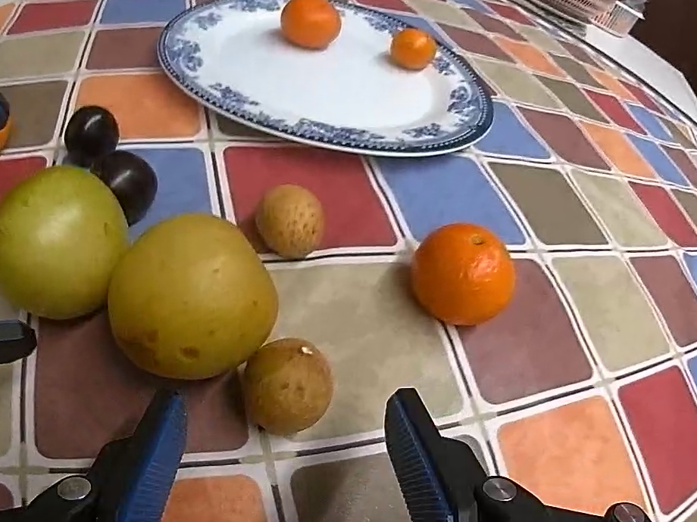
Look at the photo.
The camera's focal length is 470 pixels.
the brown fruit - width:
2.6 centimetres
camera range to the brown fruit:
12.4 centimetres
